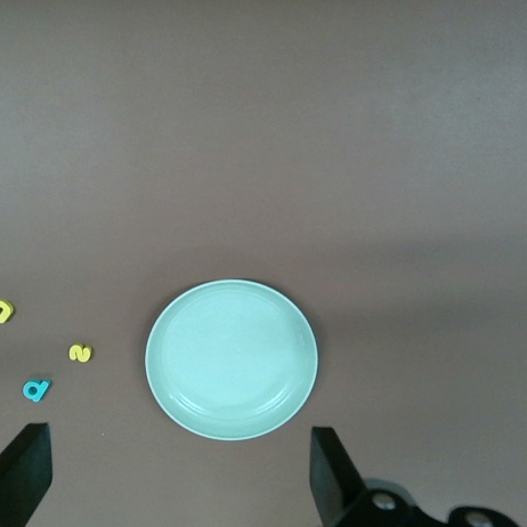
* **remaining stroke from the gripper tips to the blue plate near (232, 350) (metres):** 0.356
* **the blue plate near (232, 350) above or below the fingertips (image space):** above
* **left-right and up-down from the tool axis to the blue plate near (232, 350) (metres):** right by 0.036, down by 0.071
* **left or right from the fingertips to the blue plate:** right
